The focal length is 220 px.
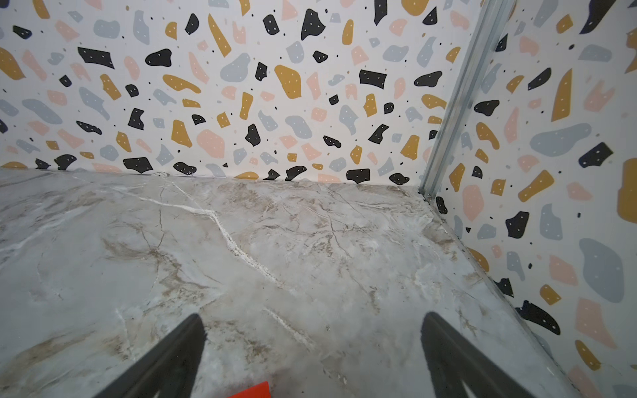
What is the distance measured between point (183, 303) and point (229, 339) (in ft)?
0.238

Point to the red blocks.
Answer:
(249, 391)

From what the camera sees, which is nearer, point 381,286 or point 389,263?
point 381,286

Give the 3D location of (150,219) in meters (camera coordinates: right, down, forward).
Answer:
(-0.267, 0.034, 0.364)

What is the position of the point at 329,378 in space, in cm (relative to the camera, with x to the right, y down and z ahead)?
(1.4, 15.8, 20.8)

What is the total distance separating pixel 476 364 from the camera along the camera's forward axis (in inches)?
2.57

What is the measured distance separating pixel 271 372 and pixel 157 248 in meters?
0.229

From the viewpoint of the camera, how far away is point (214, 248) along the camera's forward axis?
1.063ft

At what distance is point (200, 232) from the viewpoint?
0.347 meters

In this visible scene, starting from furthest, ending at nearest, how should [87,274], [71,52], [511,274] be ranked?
[71,52], [511,274], [87,274]

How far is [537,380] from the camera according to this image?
219 millimetres

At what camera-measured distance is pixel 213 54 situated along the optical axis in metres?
0.407

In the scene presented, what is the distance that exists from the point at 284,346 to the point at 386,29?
18.90 inches

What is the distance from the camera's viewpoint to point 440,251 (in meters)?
0.352

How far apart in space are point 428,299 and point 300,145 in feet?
1.168

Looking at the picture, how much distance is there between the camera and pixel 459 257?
0.344 metres

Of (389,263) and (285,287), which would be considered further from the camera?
(389,263)

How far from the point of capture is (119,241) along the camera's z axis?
1.052 feet
